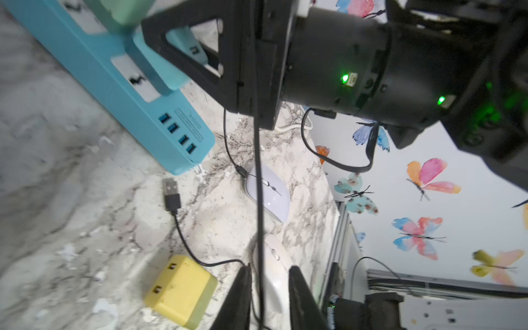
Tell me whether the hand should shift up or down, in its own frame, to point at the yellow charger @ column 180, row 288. Down.
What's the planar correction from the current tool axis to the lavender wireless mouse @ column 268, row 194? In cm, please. Right: 0.4cm, down: 6.9cm.
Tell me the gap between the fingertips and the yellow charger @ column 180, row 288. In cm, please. About 10.2cm.
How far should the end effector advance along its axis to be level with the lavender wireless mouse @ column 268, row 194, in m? About 0.167m.
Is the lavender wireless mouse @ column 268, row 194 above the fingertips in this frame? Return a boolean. True.
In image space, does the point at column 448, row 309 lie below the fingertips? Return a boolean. True.
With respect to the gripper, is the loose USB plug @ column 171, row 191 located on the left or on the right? Left.
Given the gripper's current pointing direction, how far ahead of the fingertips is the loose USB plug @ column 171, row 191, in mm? About 94mm.
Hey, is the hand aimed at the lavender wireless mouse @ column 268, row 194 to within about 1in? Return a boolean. False
